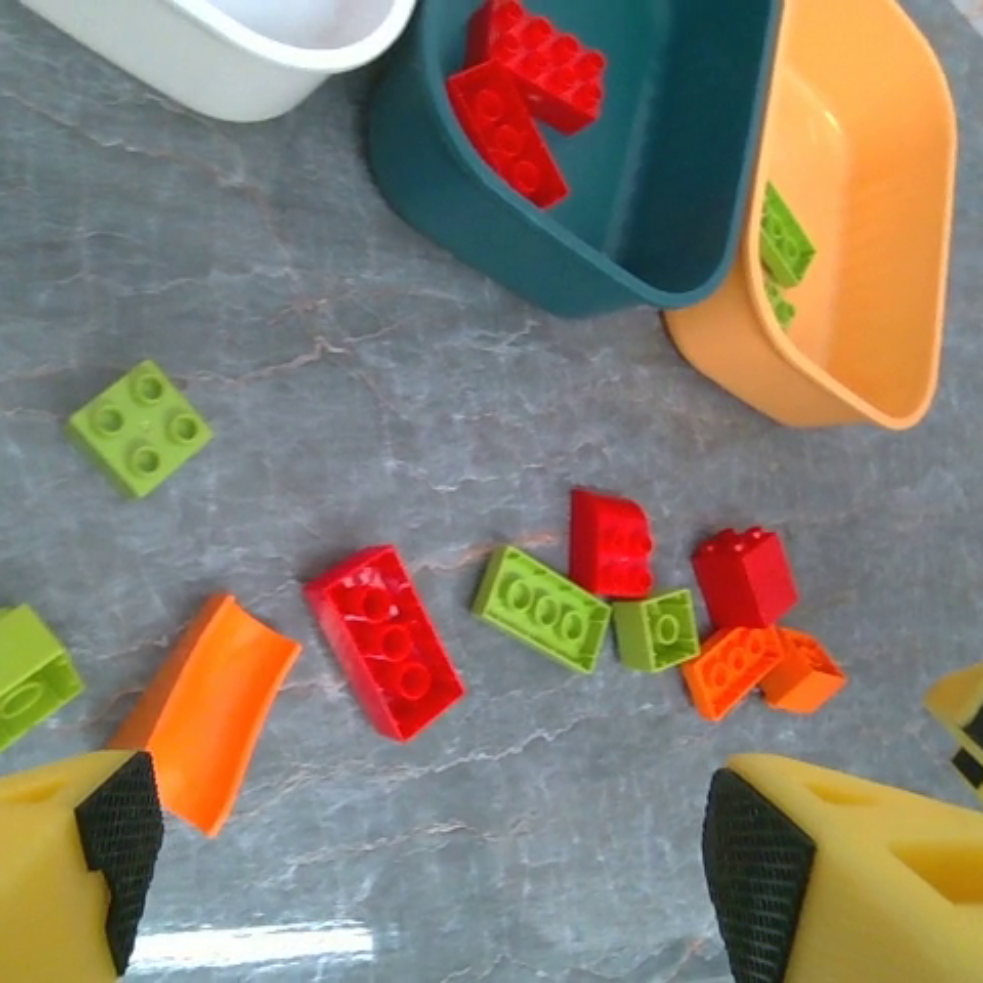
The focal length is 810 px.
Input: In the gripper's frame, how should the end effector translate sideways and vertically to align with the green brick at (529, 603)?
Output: 1.6 inches right, 4.5 inches down
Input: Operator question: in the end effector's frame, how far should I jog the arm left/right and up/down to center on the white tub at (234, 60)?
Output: 2.4 inches left, 3.3 inches up
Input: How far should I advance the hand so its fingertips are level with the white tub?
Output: 7.9 inches
